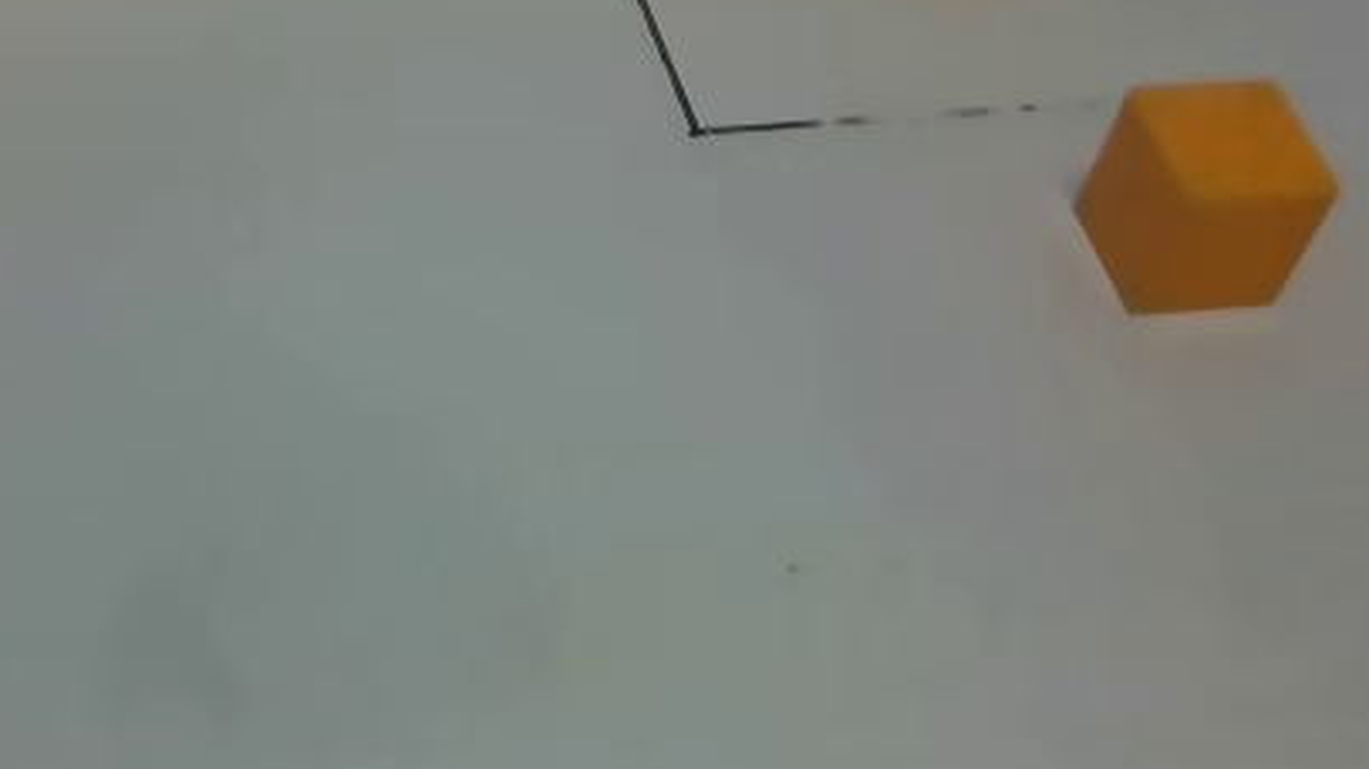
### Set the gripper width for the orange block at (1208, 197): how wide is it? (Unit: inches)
My estimate is 2.4 in.

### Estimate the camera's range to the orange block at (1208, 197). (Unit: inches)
Close to 19.0 in.

